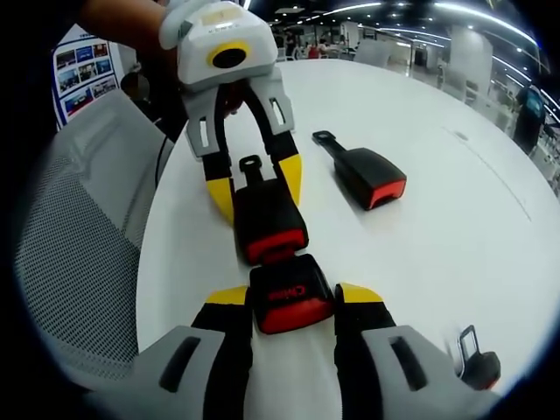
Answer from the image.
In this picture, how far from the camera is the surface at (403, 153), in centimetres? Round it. 22 cm
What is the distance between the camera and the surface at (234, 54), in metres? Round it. 0.10 m
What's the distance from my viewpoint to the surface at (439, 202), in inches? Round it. 6 in
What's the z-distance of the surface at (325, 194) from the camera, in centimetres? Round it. 18 cm
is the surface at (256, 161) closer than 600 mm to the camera yep
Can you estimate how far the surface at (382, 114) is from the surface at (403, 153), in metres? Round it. 0.16 m
